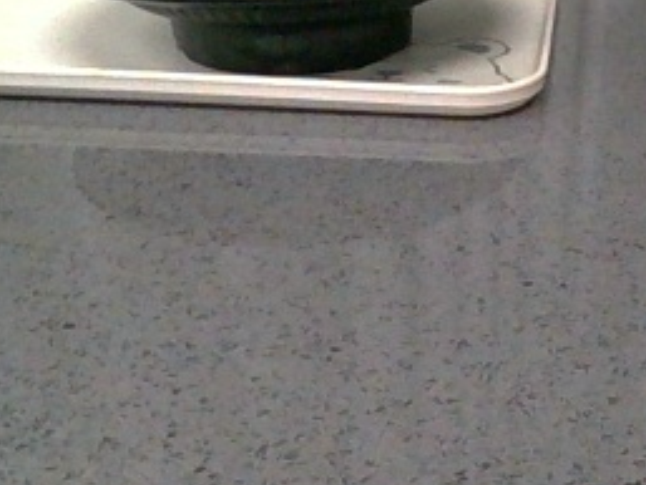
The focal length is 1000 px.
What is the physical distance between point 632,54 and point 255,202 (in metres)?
0.23

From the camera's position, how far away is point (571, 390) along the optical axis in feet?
0.79

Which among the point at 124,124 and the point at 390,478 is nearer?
the point at 390,478

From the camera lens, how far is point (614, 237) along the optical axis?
0.31m

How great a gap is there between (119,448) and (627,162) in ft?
0.71

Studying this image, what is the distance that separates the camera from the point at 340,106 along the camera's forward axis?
0.42m

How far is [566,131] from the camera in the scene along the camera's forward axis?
0.39 meters

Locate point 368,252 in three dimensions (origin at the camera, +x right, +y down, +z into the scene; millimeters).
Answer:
(15, 3, 314)

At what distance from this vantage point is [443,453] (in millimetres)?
225

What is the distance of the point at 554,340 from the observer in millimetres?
262

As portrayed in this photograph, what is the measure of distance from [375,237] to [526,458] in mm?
117

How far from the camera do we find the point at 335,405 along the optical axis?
0.24 metres

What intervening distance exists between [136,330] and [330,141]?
0.455 feet

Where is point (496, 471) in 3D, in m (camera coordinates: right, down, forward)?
(0.038, 0.051, 0.218)

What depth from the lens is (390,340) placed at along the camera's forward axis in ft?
0.88

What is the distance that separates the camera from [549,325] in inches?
10.59

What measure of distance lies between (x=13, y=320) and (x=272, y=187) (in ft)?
0.34

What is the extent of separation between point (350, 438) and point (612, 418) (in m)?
0.06

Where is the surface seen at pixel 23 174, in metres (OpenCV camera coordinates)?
(-0.105, -0.024, 0.385)
